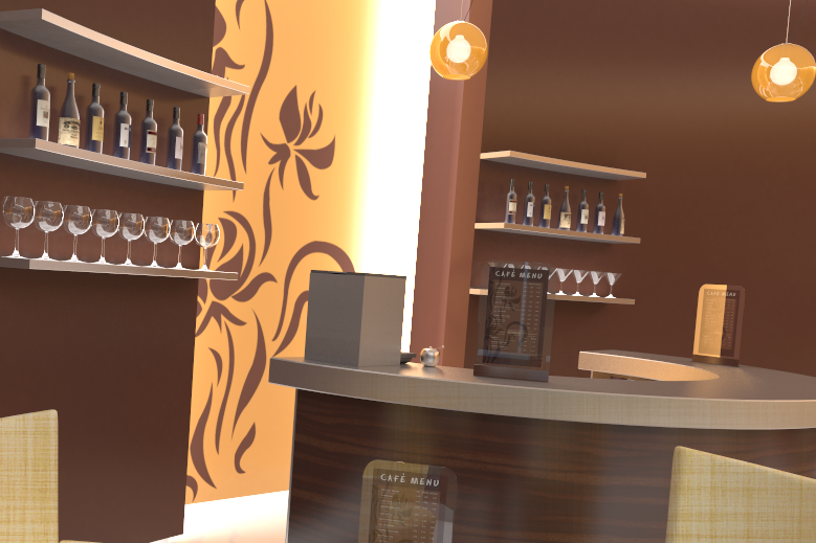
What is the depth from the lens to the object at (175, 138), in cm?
414.1
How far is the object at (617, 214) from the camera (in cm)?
644.9
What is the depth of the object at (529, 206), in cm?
604.3
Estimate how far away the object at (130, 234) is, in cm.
395.5
